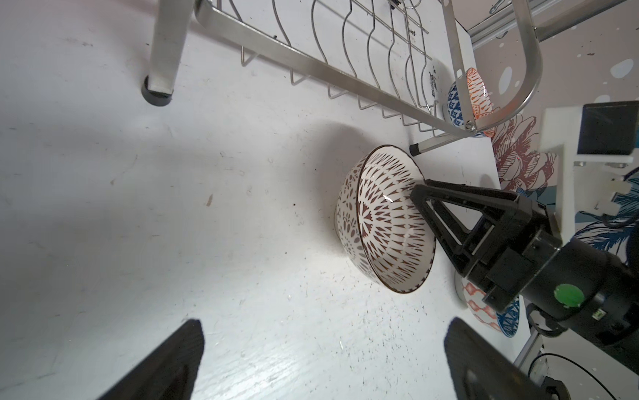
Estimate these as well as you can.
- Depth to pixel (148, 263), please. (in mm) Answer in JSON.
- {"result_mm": 144}
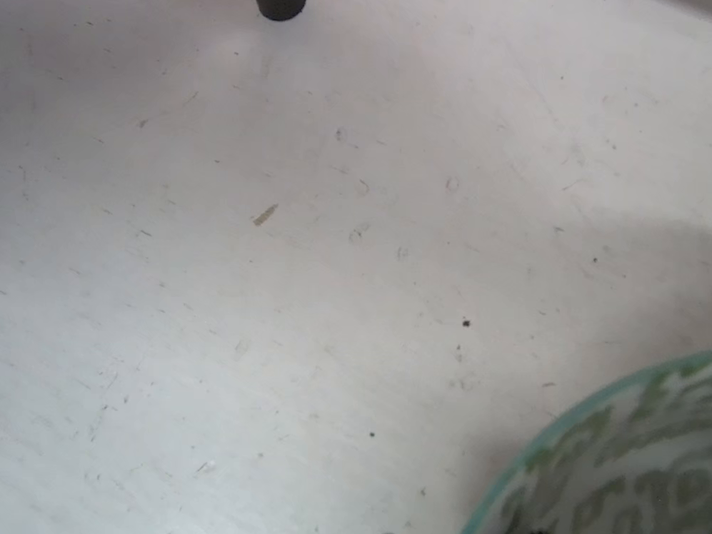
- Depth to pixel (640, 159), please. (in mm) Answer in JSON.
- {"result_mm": 129}
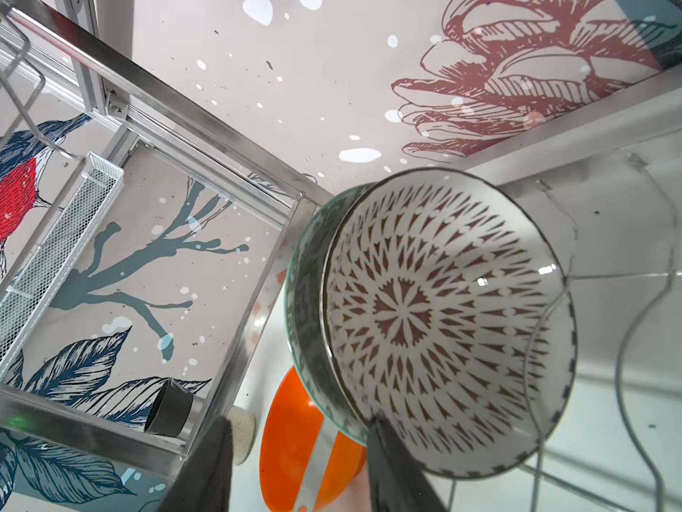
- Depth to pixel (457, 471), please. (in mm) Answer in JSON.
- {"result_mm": 138}
